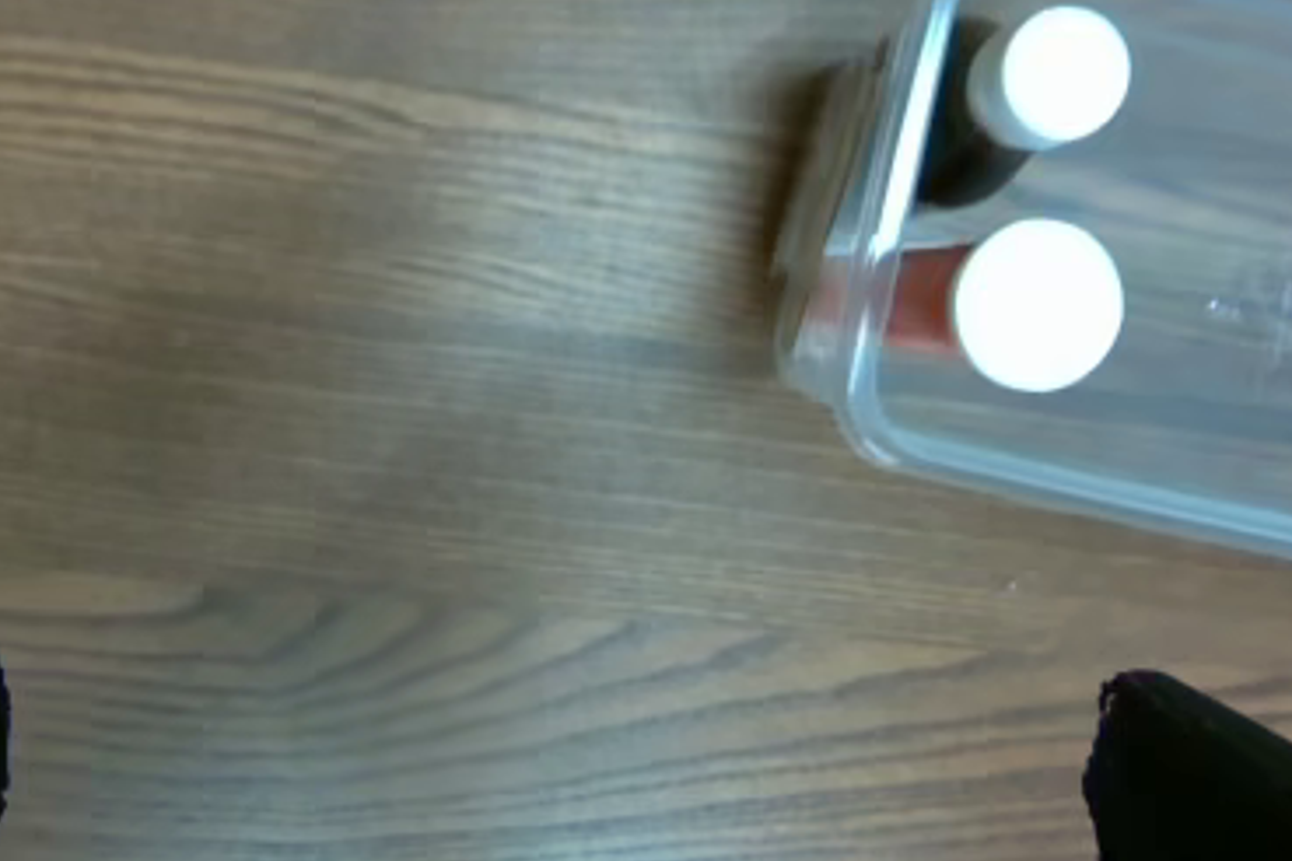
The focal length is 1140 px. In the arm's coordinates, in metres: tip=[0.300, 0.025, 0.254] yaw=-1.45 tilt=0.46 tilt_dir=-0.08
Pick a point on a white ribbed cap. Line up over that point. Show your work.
White ribbed cap: pixel (1041, 285)
Where the gripper would land: (458, 409)
Gap right in the image ≈ 0.111 m
Gap up in the image ≈ 0.038 m
Image right, in the arm's axes = (cos(yaw), sin(yaw)) = (cos(-1.45), sin(-1.45)) = (0.121, -0.993)
Image up, in the arm's axes = (-sin(yaw), cos(yaw)) = (0.993, 0.121)
Move = gap right · image right + gap up · image up = 0.111 · (0.121, -0.993) + 0.038 · (0.993, 0.121) = (0.051, -0.106) m
Target = tip + move = (0.300, 0.025) + (0.051, -0.106) = (0.351, -0.081) m
Distance to move = √(0.051² + (-0.106)²) = 0.118 m
Lined up to begin with (within 0.02 m)? 0.118 ≥ 0.02, so no
